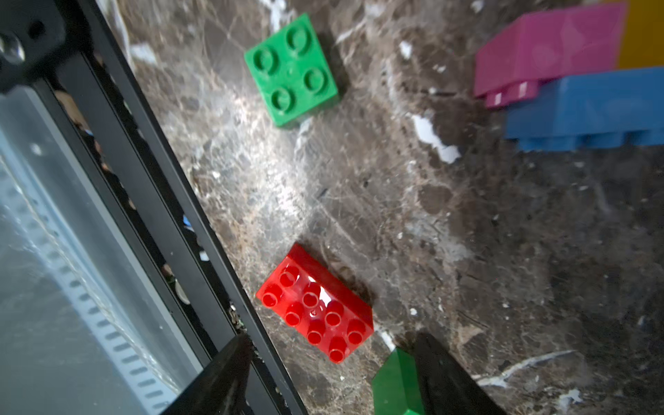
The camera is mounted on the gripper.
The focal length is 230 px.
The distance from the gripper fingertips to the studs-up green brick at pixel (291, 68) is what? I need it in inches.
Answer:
4.4 in
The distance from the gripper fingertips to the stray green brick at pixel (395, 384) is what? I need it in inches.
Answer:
2.7 in
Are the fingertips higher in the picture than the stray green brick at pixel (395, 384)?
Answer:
yes
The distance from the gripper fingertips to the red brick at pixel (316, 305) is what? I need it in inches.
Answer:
1.2 in
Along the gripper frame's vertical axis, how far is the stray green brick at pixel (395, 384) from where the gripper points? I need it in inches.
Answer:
down by 2.1 in
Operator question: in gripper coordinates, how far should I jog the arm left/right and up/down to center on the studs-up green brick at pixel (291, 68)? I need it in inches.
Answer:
left by 0.7 in / up by 3.7 in
